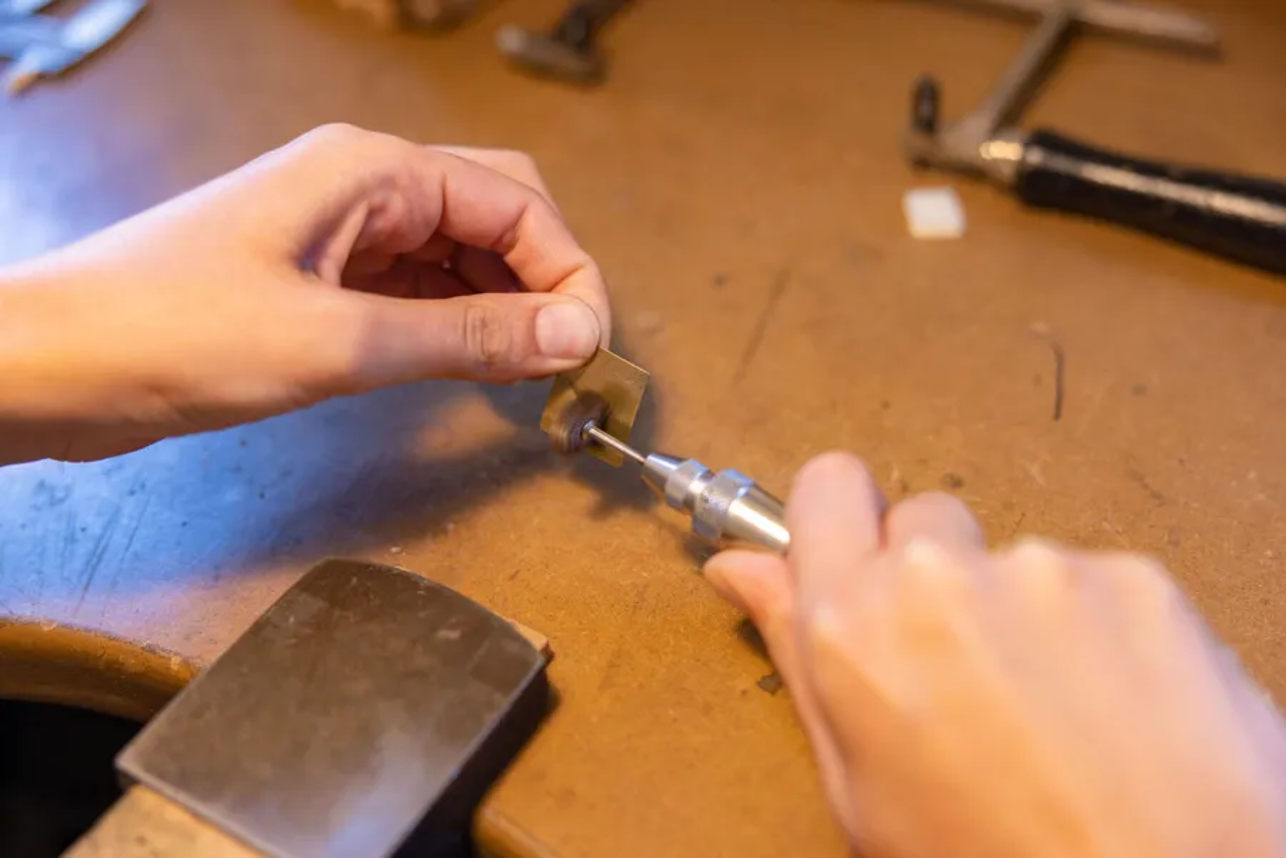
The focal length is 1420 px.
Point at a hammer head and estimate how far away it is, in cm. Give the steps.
Position in the image: (550, 56)
Edge pixels: (496, 37), (603, 73)
Size in pixels = sqrt((603 - 496)**2 + (73 - 37)**2) = 113 px
Real size ~ 4.4 cm
Distance = focal length * real size / size in pixels = 1420 * 4.4 / 113 = 55.3 cm
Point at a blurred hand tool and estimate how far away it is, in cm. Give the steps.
Position in the image: (680, 481)
Edge pixels: (557, 415), (789, 544)
Size in pixels = sqrt((789 - 557)**2 + (544 - 415)**2) = 265 px
Real size ~ 6.9 cm
Distance = focal length * real size / size in pixels = 1420 * 6.9 / 265 = 37.0 cm
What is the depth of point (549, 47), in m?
0.557
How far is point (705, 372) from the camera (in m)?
0.451
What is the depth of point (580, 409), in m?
0.397
